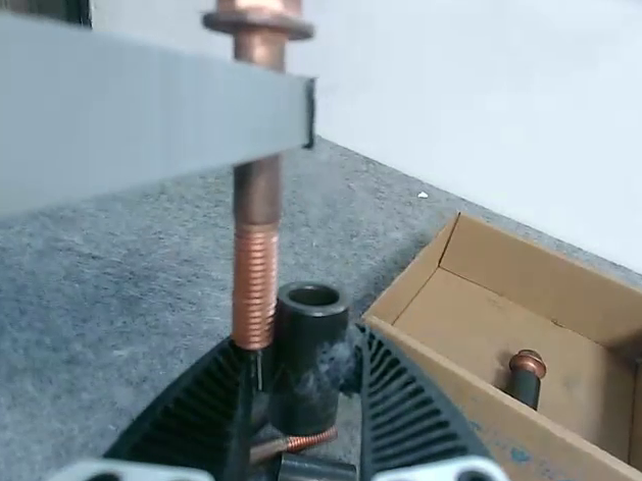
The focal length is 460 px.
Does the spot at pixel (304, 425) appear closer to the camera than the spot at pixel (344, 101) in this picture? Yes
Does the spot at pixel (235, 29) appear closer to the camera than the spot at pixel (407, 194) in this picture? Yes
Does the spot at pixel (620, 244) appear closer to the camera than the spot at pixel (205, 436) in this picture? No
